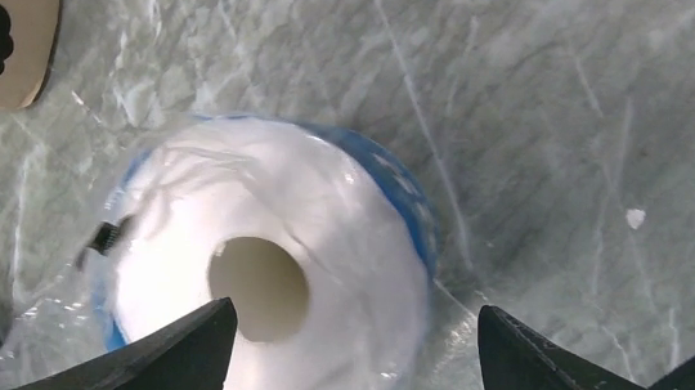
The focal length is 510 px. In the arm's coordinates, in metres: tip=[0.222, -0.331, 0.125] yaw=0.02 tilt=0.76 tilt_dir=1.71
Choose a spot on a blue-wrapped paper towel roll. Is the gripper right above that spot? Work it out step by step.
Blue-wrapped paper towel roll: pixel (274, 282)
Going straight down, the gripper lands at: (357, 309)
Offset right in the image ≈ -0.028 m
Offset up in the image ≈ 0.007 m
Image right, in the arm's axes = (cos(yaw), sin(yaw)) = (cos(0.02), sin(0.02)) = (1.000, 0.020)
Image up, in the arm's axes = (-sin(yaw), cos(yaw)) = (-0.020, 1.000)
Move = offset right * image right + offset up * image up = -0.028 * (1.000, 0.020) + 0.007 * (-0.020, 1.000) = (-0.028, 0.006) m
Target = tip + move = (0.222, -0.331) + (-0.028, 0.006) = (0.194, -0.325) m
Distance to move = sqrt((-0.028)^2 + 0.006^2) = 0.029 m
Lined up (within 0.02 m)? 0.029 >= 0.02, so no
